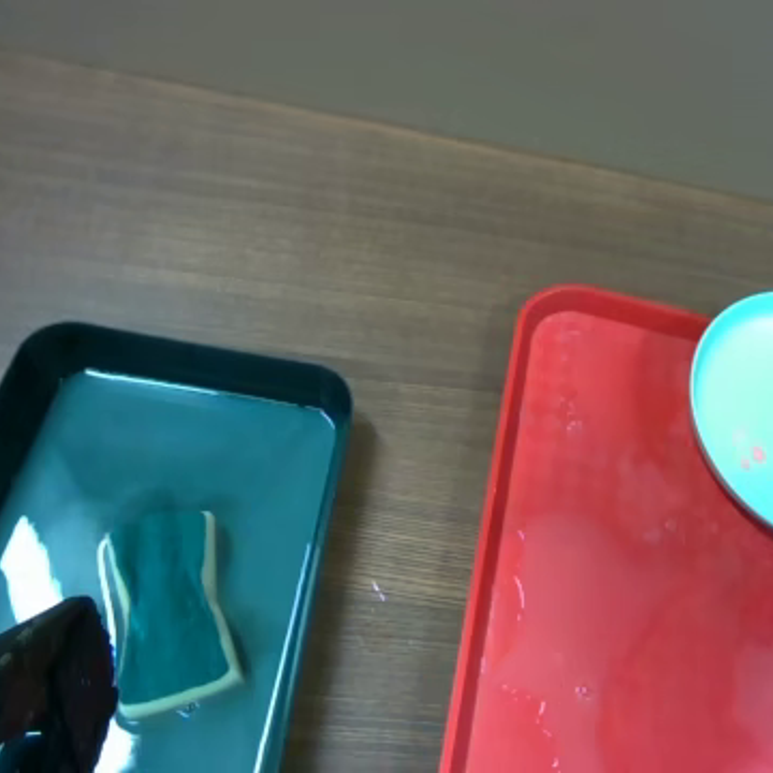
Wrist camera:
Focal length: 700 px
How far do I need to slide sideways to line up with the green-topped sponge (centimetres)?

left: 13.0

How far does the TCP still need to travel forward to reach the level of the green-topped sponge (centimetres)? Leave out the unit.

16.5

Report fingertip-to-red tray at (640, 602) range. (in centimetres) Leave out the unit.

33.7

To have my jaws aim straight at the green-topped sponge, which way in my camera view: up or down?

down

